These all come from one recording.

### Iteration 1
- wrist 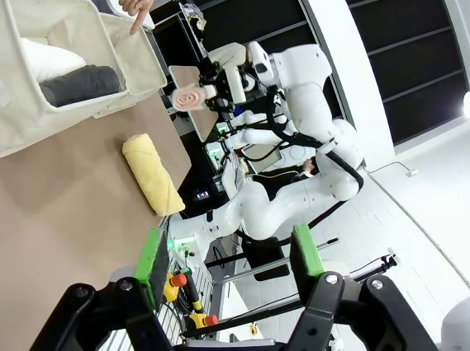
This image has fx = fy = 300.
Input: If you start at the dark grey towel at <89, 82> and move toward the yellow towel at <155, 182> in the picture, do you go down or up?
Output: Down
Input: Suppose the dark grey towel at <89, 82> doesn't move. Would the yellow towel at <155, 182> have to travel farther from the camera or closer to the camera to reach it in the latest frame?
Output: Closer
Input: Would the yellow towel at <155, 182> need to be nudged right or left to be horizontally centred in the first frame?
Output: Right

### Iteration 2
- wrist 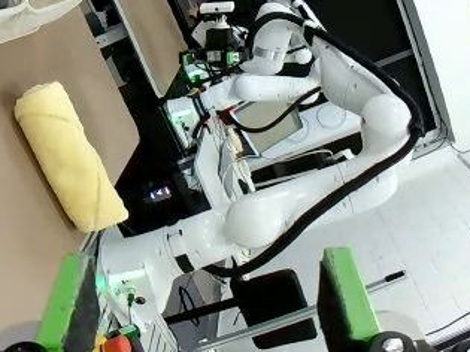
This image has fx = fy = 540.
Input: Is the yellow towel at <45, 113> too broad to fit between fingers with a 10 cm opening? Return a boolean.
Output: False
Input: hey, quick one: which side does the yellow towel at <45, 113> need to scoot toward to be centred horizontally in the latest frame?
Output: Right
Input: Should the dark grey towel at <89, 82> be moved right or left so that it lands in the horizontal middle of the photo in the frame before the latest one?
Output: Right
